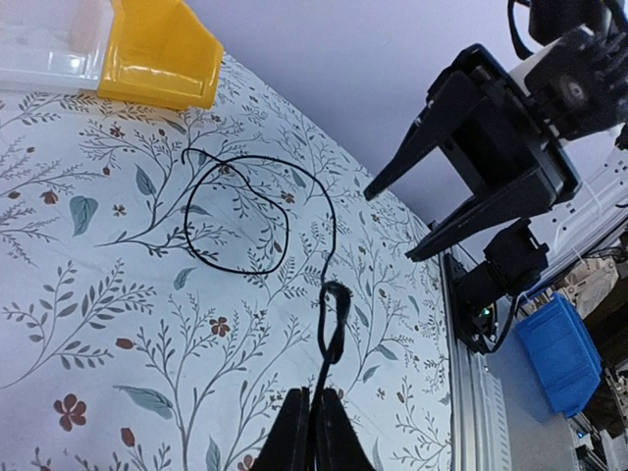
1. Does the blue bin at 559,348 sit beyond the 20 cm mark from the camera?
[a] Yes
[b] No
a
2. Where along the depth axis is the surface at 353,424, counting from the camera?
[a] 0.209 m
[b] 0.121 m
a
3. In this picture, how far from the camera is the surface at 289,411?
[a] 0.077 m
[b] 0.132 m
a
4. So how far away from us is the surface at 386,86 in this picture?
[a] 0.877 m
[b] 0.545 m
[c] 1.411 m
b
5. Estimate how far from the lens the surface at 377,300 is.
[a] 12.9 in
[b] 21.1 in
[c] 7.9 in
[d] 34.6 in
a
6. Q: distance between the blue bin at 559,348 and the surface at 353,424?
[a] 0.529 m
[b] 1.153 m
a
